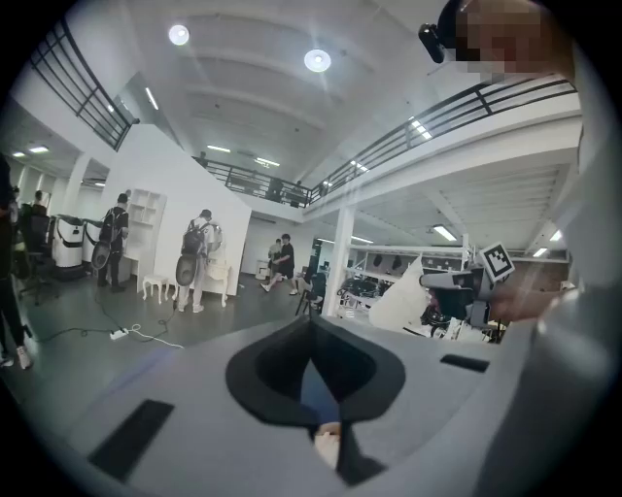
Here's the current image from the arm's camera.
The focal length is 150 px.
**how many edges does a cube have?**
A cube has 12 edges.

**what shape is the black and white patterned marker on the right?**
Square, tilted at an angle

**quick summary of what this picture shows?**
A fisheye view of a large, bright indoor workspace with an upper railing, several people standing or walking around, and a dark gripper-like part in the foreground.

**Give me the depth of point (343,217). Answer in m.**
2.9

